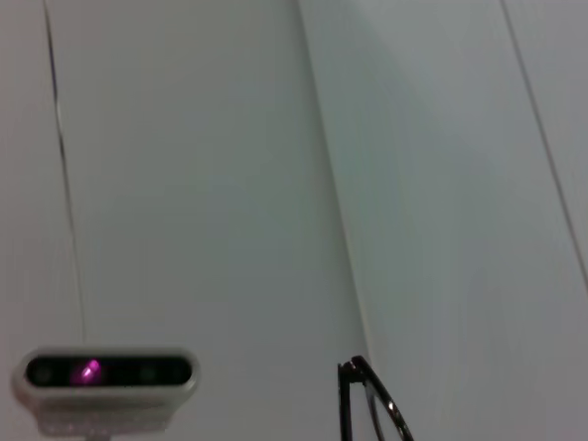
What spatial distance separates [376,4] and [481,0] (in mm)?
193

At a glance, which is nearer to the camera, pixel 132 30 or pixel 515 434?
pixel 515 434

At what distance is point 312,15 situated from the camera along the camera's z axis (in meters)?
0.924

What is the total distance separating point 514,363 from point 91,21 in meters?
0.672

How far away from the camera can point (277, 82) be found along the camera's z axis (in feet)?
2.936

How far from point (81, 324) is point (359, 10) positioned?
542mm

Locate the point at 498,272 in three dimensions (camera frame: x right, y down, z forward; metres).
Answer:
(0.207, 0.053, 0.611)

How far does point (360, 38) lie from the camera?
2.664 ft

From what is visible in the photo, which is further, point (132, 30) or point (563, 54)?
point (132, 30)

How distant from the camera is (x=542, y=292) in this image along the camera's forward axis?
55.9 centimetres

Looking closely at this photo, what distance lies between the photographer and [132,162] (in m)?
0.804

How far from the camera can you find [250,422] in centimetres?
79.5

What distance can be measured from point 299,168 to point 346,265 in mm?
159

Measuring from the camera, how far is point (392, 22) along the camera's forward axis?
0.743 m

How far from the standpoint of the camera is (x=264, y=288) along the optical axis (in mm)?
837

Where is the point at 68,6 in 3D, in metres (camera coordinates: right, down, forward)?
(-0.298, -0.283, 0.807)

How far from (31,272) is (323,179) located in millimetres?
414

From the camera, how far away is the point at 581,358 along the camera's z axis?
0.524m

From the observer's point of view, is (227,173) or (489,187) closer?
(489,187)

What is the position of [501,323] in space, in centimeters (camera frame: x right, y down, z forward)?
(20.9, 10.4, 60.9)

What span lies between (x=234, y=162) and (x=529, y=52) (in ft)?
1.395
